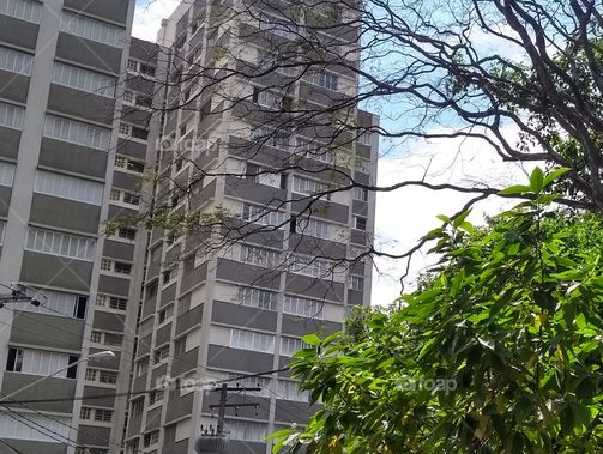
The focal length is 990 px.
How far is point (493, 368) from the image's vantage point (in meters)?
5.03

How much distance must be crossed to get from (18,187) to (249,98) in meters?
23.2

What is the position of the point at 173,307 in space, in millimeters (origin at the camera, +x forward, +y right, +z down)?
(48159, -6087, 3851)

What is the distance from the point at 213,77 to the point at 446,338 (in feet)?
22.8

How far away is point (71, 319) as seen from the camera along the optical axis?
3473 centimetres

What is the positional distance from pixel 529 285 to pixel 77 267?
31.3 m

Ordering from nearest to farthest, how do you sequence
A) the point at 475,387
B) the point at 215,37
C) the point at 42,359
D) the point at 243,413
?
the point at 475,387 < the point at 215,37 < the point at 42,359 < the point at 243,413

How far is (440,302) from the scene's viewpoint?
5.45 meters

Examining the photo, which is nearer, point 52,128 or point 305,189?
point 52,128

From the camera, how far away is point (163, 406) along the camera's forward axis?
46.3 m

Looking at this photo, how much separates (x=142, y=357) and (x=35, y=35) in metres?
20.3

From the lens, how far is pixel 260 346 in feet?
146

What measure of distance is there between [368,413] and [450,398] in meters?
0.68

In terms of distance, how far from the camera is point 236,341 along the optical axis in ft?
145

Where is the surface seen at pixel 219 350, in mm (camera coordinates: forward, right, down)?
(43757, -3519, 5405)

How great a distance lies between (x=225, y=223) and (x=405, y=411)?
6.22 meters

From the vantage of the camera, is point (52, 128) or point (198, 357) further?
point (198, 357)

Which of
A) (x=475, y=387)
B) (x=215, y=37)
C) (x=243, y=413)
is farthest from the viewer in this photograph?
(x=243, y=413)

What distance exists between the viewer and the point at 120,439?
49551mm

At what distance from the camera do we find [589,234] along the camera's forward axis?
53.1 ft

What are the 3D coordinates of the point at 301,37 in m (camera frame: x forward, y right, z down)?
(11.75, 0.01, -2.25)

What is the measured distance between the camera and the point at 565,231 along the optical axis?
7608mm
